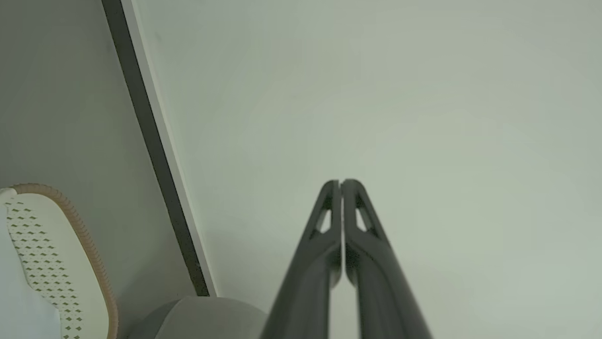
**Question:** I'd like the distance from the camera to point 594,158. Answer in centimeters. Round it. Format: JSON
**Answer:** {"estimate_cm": 66}

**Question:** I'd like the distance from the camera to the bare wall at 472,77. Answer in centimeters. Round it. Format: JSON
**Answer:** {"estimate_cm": 63}

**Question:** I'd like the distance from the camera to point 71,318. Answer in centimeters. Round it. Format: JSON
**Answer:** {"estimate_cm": 50}

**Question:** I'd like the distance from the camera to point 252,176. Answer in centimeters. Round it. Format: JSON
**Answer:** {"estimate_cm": 82}

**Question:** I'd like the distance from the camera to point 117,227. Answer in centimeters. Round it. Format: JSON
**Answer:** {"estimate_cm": 72}

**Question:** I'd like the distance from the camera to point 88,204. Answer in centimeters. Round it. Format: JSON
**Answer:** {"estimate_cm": 65}

